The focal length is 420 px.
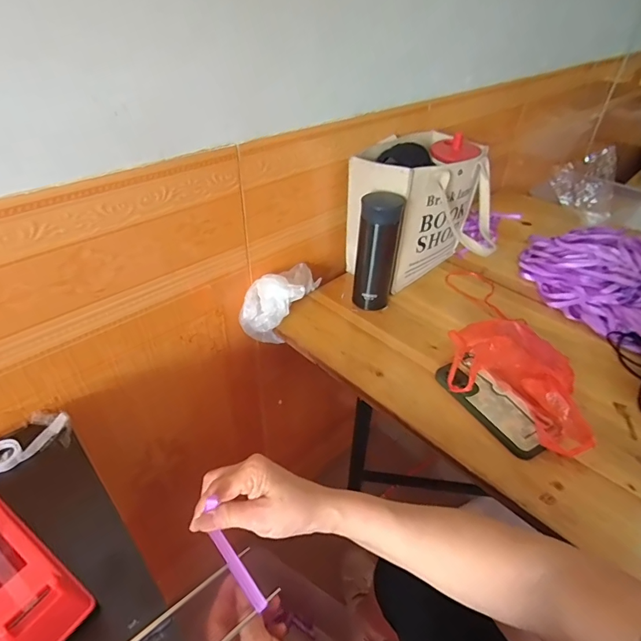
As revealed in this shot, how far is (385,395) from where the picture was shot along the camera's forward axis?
59.2 centimetres

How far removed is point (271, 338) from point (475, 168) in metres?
0.461

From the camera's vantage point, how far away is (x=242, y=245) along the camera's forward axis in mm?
663

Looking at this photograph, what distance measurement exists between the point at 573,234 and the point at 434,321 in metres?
0.379

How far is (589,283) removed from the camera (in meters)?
0.752

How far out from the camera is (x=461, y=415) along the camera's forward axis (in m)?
0.571

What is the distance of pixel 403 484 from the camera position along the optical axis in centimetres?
113.7

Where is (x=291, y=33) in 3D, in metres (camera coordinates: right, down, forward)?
(-0.054, -0.532, 0.780)

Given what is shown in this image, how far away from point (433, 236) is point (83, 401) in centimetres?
62.4

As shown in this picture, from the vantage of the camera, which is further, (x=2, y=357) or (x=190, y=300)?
(x=190, y=300)

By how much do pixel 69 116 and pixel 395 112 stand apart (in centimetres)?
53.4

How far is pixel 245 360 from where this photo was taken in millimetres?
802

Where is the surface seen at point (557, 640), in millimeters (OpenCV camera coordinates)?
(191, 257, 338)

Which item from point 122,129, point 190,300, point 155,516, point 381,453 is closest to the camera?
point 122,129

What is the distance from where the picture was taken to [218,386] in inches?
31.30

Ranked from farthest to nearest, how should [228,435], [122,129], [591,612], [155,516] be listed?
1. [228,435]
2. [155,516]
3. [122,129]
4. [591,612]

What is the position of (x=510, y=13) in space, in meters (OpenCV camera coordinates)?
(0.472, -0.764, 1.046)

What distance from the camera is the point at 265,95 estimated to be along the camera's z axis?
0.850m

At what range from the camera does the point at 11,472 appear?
47.1 centimetres

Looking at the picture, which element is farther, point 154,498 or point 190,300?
point 154,498

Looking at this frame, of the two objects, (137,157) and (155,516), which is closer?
(137,157)

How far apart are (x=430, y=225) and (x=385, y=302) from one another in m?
0.157

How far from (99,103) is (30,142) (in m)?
0.079
